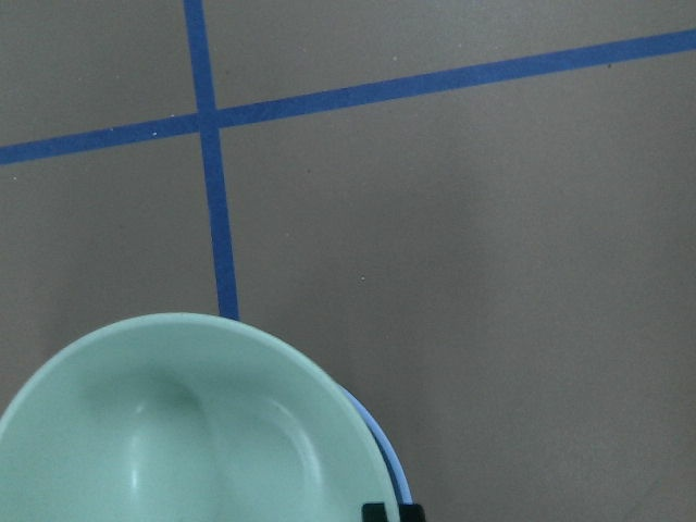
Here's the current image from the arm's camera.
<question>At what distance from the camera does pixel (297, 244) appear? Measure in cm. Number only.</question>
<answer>25</answer>
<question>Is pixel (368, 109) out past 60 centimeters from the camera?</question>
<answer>no</answer>
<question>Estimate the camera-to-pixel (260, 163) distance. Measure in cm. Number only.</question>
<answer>25</answer>
